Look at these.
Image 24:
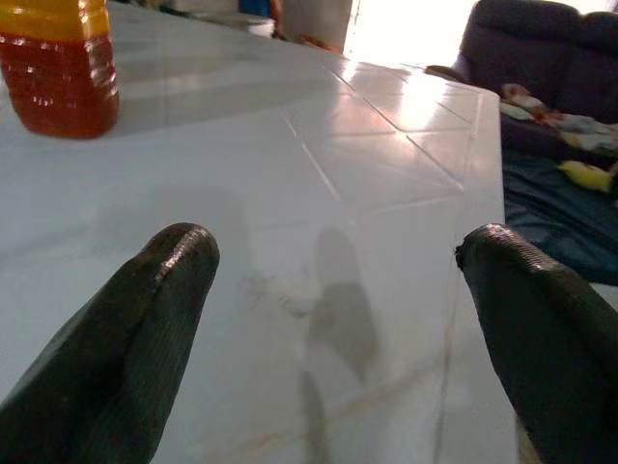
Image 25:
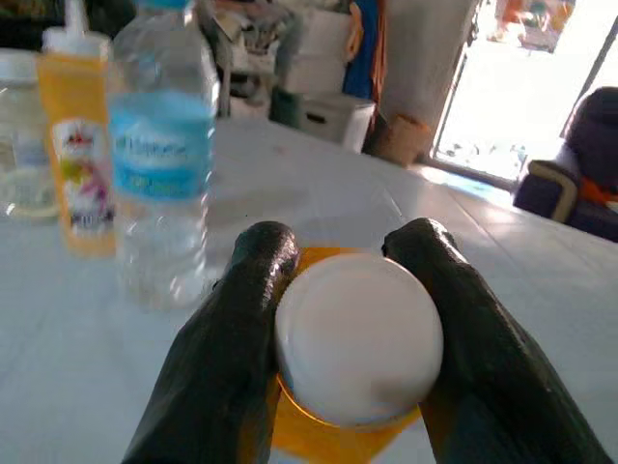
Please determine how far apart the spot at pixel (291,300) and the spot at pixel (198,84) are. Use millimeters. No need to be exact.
191 mm
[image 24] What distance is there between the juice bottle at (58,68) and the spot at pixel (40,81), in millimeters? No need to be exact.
15 mm
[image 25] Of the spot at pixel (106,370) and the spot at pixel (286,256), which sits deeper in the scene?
the spot at pixel (106,370)
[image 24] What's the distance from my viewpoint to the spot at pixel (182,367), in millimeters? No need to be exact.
82 mm
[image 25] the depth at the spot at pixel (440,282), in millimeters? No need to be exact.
72 mm
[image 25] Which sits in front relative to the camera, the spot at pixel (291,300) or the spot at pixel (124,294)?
the spot at pixel (291,300)
